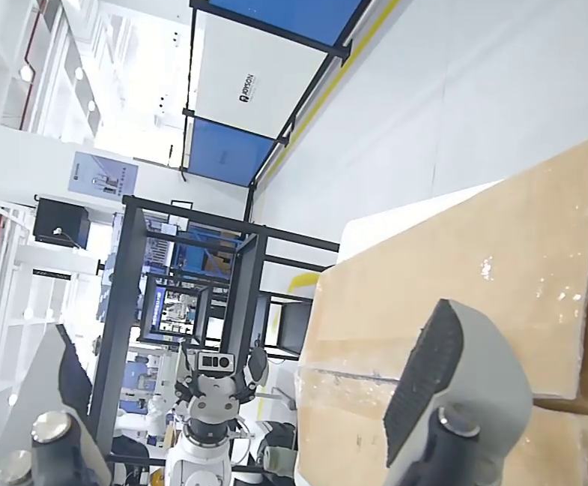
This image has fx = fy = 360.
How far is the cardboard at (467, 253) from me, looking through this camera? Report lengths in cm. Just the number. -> 22.8
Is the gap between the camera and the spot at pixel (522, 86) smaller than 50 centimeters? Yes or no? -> no
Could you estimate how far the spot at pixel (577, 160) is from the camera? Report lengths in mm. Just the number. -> 173
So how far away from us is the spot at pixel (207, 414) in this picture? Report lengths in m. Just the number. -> 0.468
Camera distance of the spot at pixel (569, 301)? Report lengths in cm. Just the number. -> 15.7
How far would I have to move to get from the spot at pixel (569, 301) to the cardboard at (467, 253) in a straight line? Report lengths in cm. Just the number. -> 7.4
